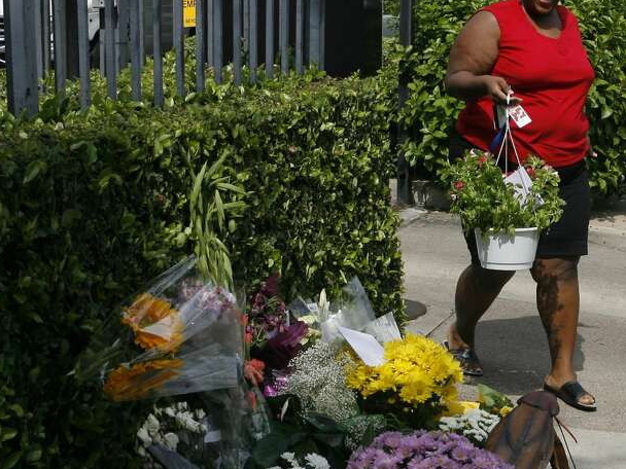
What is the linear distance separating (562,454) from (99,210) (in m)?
1.62

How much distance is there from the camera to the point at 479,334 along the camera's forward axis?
6992 mm

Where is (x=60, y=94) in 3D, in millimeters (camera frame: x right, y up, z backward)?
(-691, 384, -3776)

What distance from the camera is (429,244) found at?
915cm

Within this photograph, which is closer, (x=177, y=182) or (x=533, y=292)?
(x=177, y=182)

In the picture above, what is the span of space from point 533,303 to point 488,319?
16.4 inches

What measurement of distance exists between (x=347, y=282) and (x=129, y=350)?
183cm

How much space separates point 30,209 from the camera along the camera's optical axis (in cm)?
309

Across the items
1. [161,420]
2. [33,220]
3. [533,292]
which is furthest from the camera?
[533,292]

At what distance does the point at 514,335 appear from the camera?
6965 millimetres

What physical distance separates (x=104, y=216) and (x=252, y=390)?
0.80 metres

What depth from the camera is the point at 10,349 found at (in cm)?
303

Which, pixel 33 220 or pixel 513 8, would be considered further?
pixel 513 8

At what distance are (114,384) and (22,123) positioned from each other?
2.34 ft

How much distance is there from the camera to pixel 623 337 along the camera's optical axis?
7017mm

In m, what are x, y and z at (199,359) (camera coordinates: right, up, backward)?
(-0.29, -0.32, -3.52)

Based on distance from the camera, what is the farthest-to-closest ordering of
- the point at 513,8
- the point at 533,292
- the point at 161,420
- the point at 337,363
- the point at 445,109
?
1. the point at 445,109
2. the point at 533,292
3. the point at 513,8
4. the point at 337,363
5. the point at 161,420

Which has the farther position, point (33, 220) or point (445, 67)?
point (445, 67)

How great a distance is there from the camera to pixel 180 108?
14.2 feet

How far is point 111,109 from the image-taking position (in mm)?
3916

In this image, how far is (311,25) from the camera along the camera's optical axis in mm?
5629

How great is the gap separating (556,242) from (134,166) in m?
2.56

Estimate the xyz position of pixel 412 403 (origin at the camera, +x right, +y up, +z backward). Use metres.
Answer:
(0.32, -0.54, -4.30)
